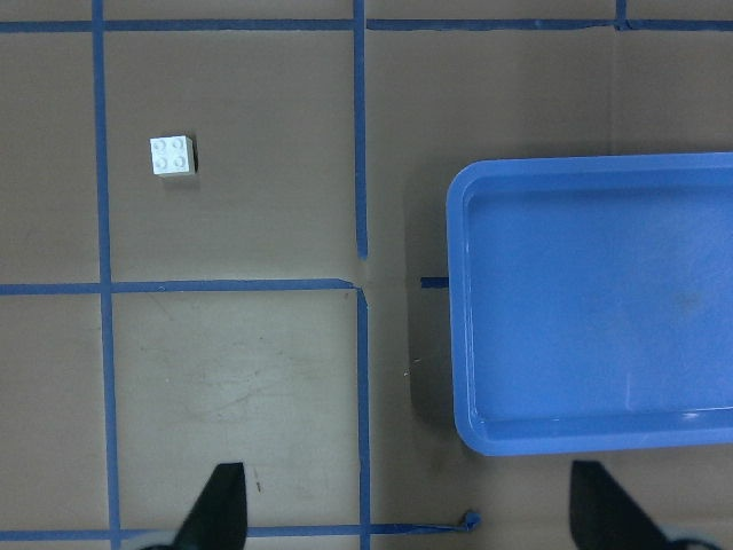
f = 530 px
Query: Checking: how far is the spot at (x=594, y=78) from my camera right now? Roughly is fine.
Result: Maybe 50 centimetres.
Query: If I'm looking through this camera, how far away is the spot at (x=42, y=32)? Roughly is fine.
Result: Estimated at 49 centimetres.
Query: Estimate how far the spot at (x=42, y=32) lies from the spot at (x=175, y=246) in the physical scene. Roughly is fine.
Result: About 23 centimetres.
Query: What depth would a depth sensor at the camera report for the spot at (x=526, y=215)? Roughly is fine.
Result: About 51 centimetres from the camera.
Query: The spot at (x=512, y=83) closer than 20 centimetres to the lens? (Y/N)
Result: N
Query: What's the distance from my viewpoint to the spot at (x=186, y=440)? Roughly is fine.
Result: Maybe 51 centimetres.
Query: How far is the spot at (x=175, y=246) from me, looking through this camera? Roughly is fine.
Result: Estimated at 50 centimetres.
